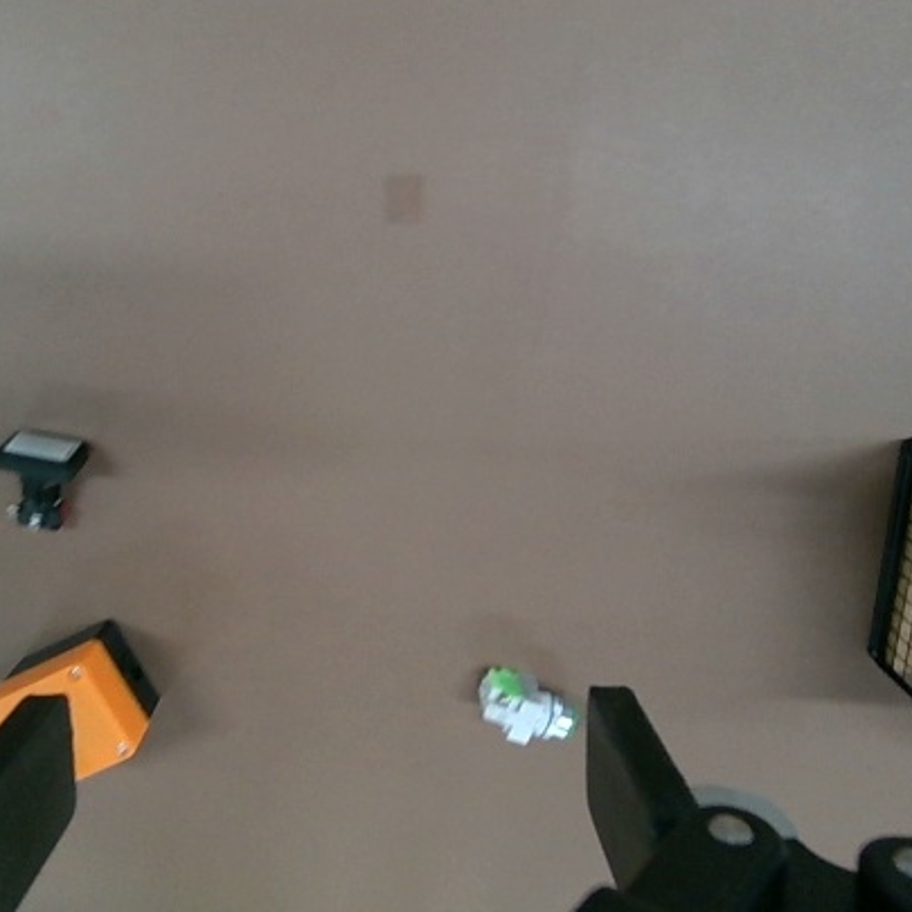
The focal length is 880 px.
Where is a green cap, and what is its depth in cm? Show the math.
Position in the image: (528, 708)
Edge pixels: (480, 683), (565, 738)
Apparent size = √((565 − 480)² + (738 − 683)²) = 101 px
Physical size ≈ 6.7 cm
Depth = focal length × physical size / apparent size = 880 × 6.7 / 101 = 58.4 cm
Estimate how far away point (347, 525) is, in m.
0.583
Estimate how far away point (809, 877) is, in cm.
10.2
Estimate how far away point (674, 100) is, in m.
0.522
